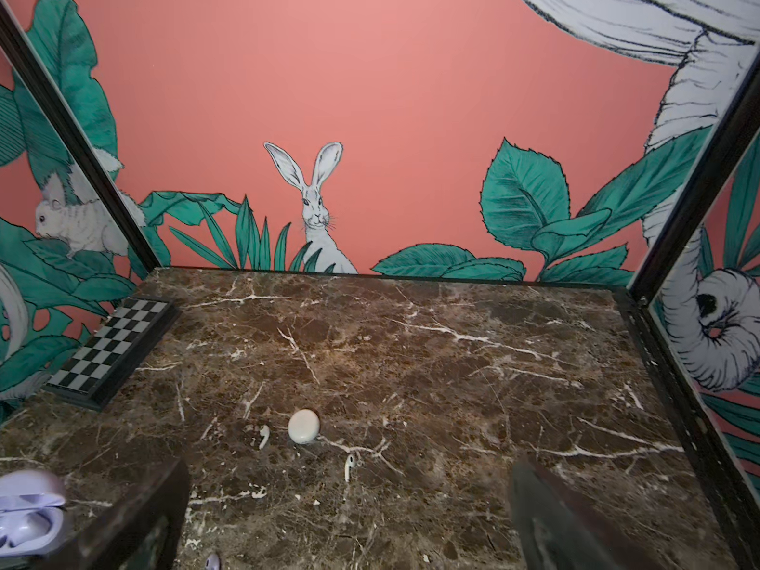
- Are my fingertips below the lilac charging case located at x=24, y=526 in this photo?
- No.
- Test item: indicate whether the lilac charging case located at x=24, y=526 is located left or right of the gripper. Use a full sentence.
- Horizontally, the lilac charging case located at x=24, y=526 is offset from the gripper to the left.
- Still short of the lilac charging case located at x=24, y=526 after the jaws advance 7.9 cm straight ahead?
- No.
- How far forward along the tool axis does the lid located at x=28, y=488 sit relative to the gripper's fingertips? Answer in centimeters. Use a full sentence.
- Moving straight along its axis, the tool tip reaches the level of the lid located at x=28, y=488 after 6.6 cm.
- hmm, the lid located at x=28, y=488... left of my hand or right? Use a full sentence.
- For alignment with the lid located at x=28, y=488, the direction of travel is left.
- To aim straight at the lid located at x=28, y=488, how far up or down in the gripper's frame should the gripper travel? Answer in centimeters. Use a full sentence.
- To line the gripper up with the lid located at x=28, y=488 in its own frame, it must move 10.1 cm down.
